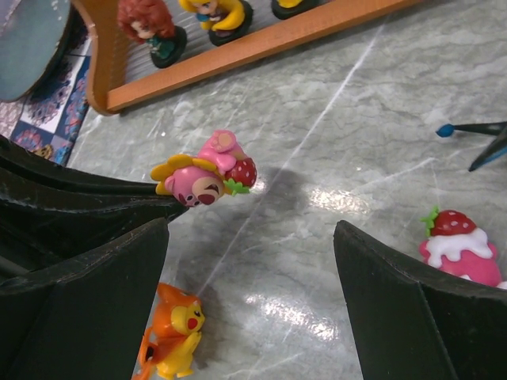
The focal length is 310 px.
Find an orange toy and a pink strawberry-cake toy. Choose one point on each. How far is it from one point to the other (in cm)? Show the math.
Orange toy: at (178, 318), depth ≈ 22.2 cm
Pink strawberry-cake toy: at (220, 170), depth ≈ 19.3 cm
Offset across the image ≈ 11.0 cm
Depth offset = 22.2 - 19.3 = 2.9 cm
Straight-line distance = √(offset across the image² + depth offset²) = √(11.0² + 2.9²) = 11.4 cm
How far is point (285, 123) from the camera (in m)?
0.254
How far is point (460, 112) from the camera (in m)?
0.195
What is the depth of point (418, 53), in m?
0.215
